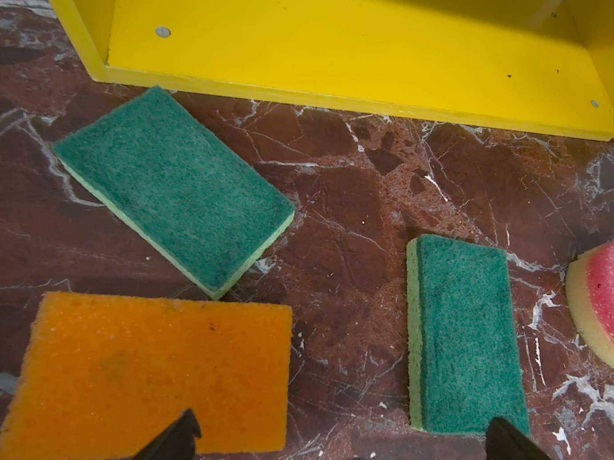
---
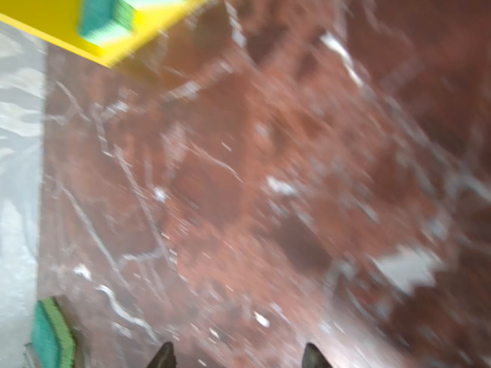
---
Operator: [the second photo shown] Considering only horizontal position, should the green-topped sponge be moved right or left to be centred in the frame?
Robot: right
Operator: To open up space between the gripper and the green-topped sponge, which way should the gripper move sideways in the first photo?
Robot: left
